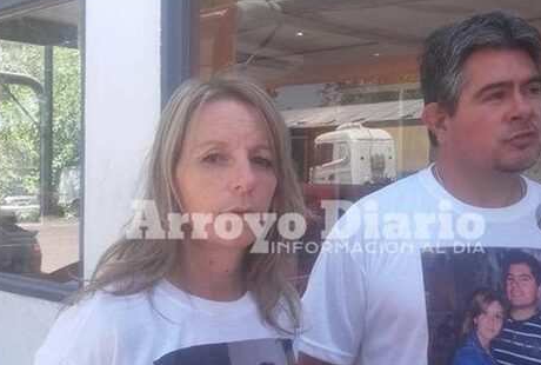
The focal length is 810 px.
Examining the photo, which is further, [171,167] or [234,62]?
[234,62]

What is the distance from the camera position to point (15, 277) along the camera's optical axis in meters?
3.89

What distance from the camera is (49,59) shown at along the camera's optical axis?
393 cm

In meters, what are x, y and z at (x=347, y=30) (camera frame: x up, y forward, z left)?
(0.93, 4.98, -0.47)

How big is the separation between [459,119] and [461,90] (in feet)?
0.23

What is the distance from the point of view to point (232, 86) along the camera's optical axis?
1523mm

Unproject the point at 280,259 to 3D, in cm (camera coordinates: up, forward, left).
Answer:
(-16, 170, -2)

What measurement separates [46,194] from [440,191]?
2.59 meters

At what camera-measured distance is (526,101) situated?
1814 mm

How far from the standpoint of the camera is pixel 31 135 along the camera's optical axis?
4206 mm

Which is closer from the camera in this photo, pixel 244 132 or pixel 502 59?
pixel 244 132

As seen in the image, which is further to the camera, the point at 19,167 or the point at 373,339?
the point at 19,167

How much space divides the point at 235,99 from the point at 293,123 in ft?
5.20

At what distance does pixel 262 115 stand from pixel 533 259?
0.69 meters

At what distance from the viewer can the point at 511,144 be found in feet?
5.90

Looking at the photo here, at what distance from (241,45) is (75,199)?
998 mm

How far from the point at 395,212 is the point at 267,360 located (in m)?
0.60

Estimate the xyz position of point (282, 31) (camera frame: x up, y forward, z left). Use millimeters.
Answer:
(824, 4464, -69)

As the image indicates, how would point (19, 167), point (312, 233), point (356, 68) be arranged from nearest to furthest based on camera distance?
point (312, 233)
point (19, 167)
point (356, 68)

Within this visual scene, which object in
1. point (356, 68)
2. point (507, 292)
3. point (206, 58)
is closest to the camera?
point (507, 292)

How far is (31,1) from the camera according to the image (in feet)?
12.1

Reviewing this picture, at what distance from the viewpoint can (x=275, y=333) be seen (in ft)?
5.07

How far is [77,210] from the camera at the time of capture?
349cm
